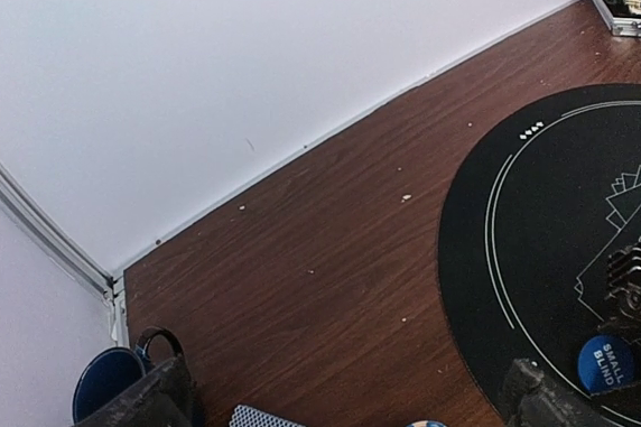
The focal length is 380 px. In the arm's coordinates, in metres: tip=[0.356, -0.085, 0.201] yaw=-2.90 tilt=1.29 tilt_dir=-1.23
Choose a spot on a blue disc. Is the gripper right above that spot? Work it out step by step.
Blue disc: at (605, 362)
Spot straight below the gripper: below the image
Error right in the image ≈ 0.134 m
Error up in the image ≈ 0.041 m
Image right, in the arm's axes = (cos(yaw), sin(yaw)) = (cos(-2.90), sin(-2.90)) = (-0.971, -0.239)
Image up, in the arm's axes = (-sin(yaw), cos(yaw)) = (0.239, -0.971)
Move = error right * image right + error up * image up = 0.134 * (-0.971, -0.239) + 0.041 * (0.239, -0.971) = (-0.120, -0.072) m
New position = tip + move = (0.356, -0.085) + (-0.120, -0.072) = (0.236, -0.157) m
Length of the move = sqrt((-0.120)^2 + (-0.072)^2) = 0.140 m
Lined up (within 0.02 m)? 0.140 >= 0.02, so no
